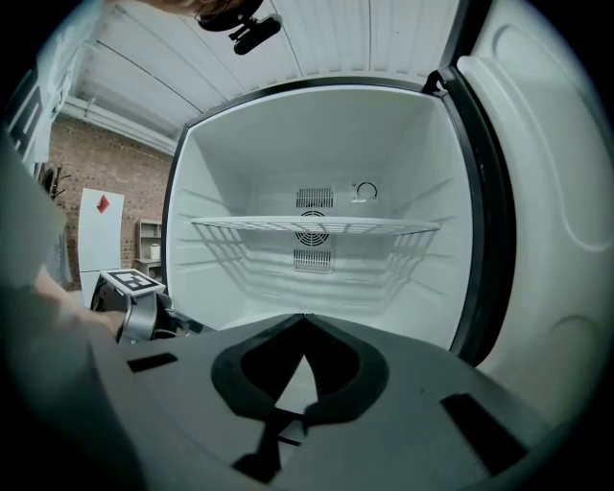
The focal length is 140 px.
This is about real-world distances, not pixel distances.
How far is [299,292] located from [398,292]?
0.215m

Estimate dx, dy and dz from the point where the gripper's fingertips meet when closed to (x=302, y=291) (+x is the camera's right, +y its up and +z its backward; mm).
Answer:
(0, -63, -231)

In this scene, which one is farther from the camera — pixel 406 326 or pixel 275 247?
pixel 275 247

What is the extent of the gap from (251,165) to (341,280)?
0.324 meters

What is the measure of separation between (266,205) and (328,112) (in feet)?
0.834

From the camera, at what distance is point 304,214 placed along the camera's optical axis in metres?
0.333

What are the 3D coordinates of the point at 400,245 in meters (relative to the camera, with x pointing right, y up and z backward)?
(0.171, -0.006, -0.234)

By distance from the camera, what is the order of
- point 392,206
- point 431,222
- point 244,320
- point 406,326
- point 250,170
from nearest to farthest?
point 431,222 → point 406,326 → point 392,206 → point 250,170 → point 244,320

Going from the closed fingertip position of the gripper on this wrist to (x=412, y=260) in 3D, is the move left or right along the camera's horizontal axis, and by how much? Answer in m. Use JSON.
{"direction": "right", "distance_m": 0.169}

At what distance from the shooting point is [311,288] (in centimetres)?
33.4

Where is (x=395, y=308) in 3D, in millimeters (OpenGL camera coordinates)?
(165, -120, -227)

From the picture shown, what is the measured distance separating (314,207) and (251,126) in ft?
0.679

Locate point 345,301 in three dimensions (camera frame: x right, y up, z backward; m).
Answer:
(0.093, -0.136, -0.316)

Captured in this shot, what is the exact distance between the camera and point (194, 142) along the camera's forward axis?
0.181 m

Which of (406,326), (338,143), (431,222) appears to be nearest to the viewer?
(431,222)

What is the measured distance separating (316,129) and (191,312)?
14.29 inches

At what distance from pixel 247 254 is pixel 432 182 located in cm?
39.5

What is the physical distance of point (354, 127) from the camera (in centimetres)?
17.0

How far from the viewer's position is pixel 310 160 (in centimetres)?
26.8

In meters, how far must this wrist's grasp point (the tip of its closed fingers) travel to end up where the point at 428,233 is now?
0.183

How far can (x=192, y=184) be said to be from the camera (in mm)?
198

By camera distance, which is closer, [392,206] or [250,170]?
[392,206]

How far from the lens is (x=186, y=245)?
7.85 inches

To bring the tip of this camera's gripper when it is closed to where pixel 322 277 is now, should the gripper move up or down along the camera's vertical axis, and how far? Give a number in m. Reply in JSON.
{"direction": "down", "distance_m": 0.028}

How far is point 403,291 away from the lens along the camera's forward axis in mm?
209

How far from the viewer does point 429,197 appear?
14.8 centimetres
